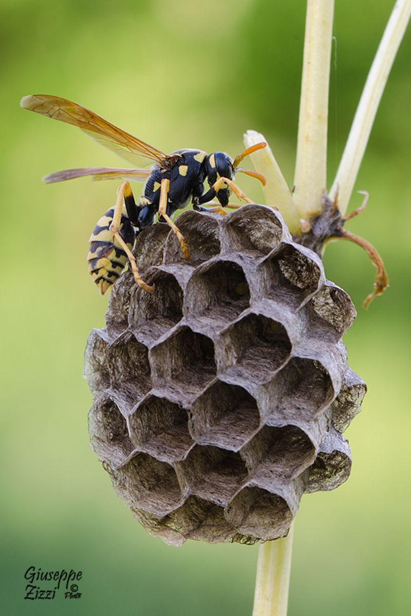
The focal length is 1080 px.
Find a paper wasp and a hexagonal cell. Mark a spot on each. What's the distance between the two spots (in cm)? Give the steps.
Paper wasp: at (157, 192), depth ≈ 8.6 cm
Hexagonal cell: at (128, 370), depth ≈ 8.1 cm
Gap in the image plane ≈ 1.4 cm
Depth gap = 8.6 - 8.1 = 0.5 cm
Distance = √(gap in the image plane² + depth gap²) = √(1.4² + 0.5²) = 1.5 cm
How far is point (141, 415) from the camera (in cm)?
7.8
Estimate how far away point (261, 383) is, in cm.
7.4
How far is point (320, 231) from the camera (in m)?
0.077
